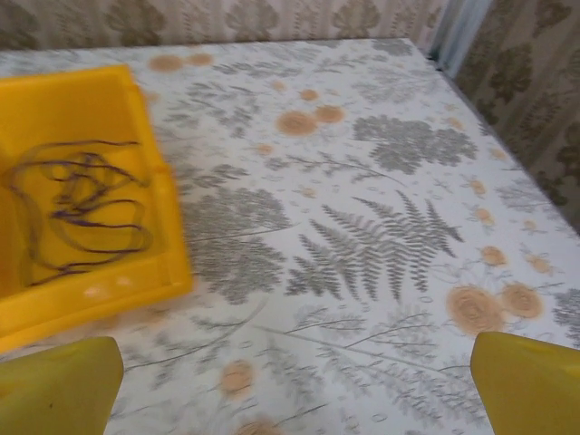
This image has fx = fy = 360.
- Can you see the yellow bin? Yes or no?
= yes
